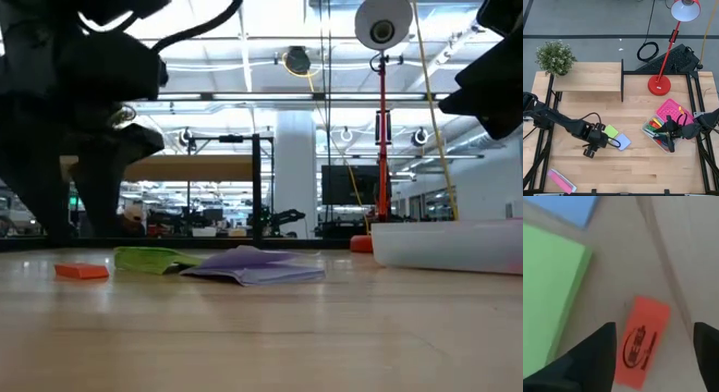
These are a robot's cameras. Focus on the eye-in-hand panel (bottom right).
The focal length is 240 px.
1. How long is the small orange block located at 642,344 from one end to the other in cm?
around 5.0 centimeters
2. I'm wondering whether the small orange block located at 642,344 is less wide than 0.8 centimeters. (Y/N)
N
3. For this image, determine the depth of the small orange block located at 642,344. Use cm.
around 12.9 centimeters
